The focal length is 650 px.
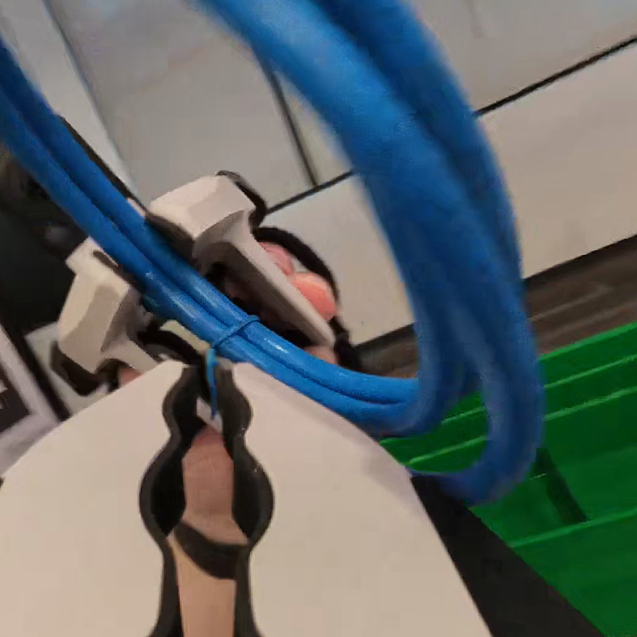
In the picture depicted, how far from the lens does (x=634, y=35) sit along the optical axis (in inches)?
114.73

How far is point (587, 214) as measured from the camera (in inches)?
118.38

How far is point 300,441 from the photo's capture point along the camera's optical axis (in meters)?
0.10

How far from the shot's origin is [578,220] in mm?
3009

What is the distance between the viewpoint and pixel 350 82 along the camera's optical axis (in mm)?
60

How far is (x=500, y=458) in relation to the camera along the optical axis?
9.0 cm

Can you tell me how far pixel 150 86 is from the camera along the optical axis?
2.78 metres

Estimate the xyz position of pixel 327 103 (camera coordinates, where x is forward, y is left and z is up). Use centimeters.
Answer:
(6.0, 0.0, 1.8)

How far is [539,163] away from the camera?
294.3 centimetres

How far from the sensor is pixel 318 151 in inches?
114.04

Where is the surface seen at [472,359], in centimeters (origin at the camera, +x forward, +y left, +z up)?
(8.0, -1.7, -0.6)
